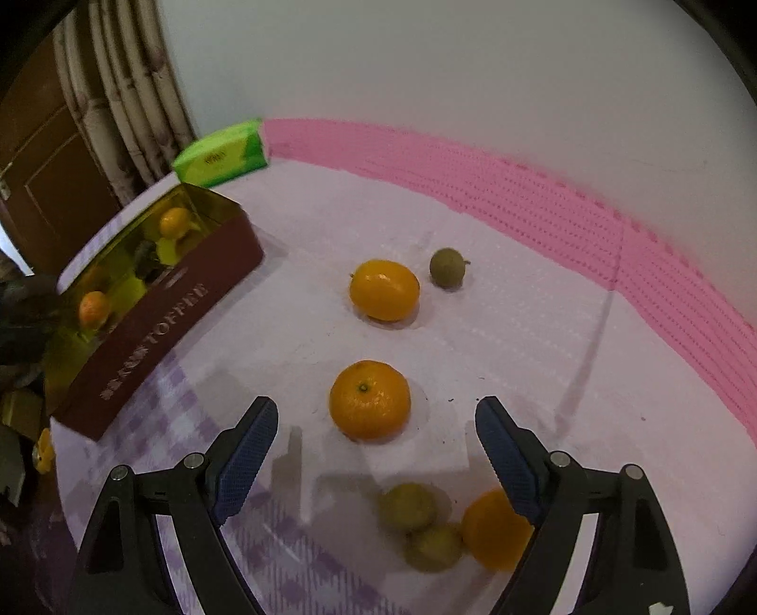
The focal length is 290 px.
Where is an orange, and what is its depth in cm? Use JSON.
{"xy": [370, 400], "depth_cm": 12.2}
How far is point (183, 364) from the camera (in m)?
0.171
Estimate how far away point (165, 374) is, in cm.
16.8
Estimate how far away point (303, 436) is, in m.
0.141
